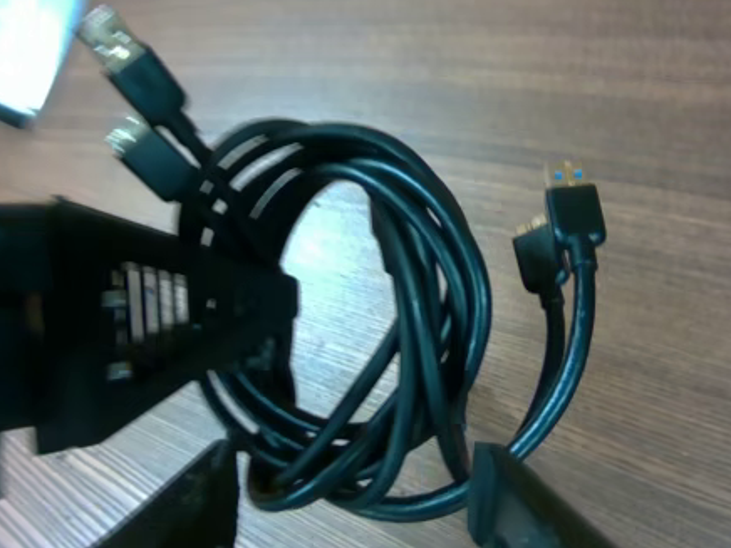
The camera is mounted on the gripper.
Find the depth of pixel [495, 56]. I need it in cm. No need to be exact. Use a full sentence.
Pixel [495, 56] appears at a camera distance of 36 centimetres.

distance camera pixel [631, 108]
I need it in cm. No need to be exact. Use a full sentence.
The picture puts pixel [631, 108] at a depth of 32 centimetres.

Distance of pixel [248, 62] from the lens? I need it in cm. No need to be exact. Use a full sentence.
The camera is separated from pixel [248, 62] by 46 centimetres.

Which one's nearer, pixel [64, 129] or pixel [285, 336]? Use a full sentence.
In the comparison between pixel [64, 129] and pixel [285, 336], the closer to the camera is pixel [285, 336].

Farther one, pixel [453, 258] or pixel [0, 357]? Use a full sentence.
Of pixel [453, 258] and pixel [0, 357], the one with the larger depth is pixel [453, 258].

How far is pixel [495, 56] to pixel [248, 62]? I need it in cm. No need to be exact. Use a full sentence.
The direct distance between pixel [495, 56] and pixel [248, 62] works out to 21 centimetres.

